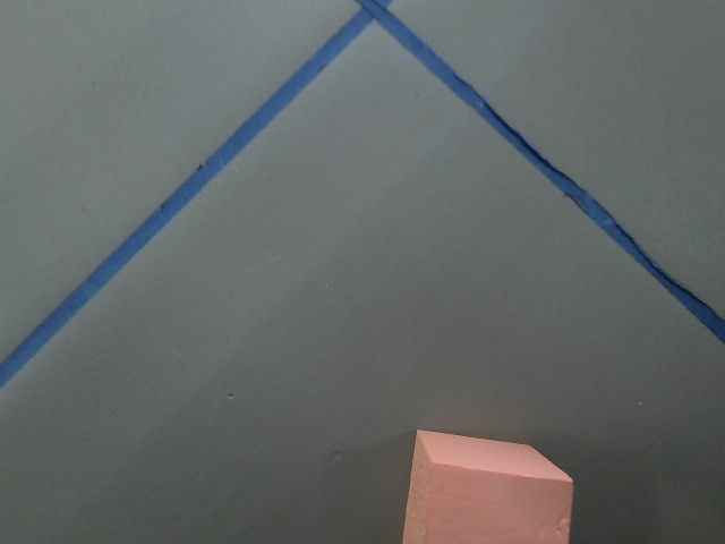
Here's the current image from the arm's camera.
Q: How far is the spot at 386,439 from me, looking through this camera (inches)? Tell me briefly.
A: 11.1 in from the camera.
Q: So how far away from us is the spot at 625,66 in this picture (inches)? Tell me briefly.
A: Around 11.9 in.
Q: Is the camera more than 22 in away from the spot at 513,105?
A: no
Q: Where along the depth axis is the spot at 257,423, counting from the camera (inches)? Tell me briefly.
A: Looks like 11.0 in.
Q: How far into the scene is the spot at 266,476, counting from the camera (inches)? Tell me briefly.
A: Depth: 11.0 in.
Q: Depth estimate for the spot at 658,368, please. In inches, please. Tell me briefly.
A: 11.3 in, roughly.
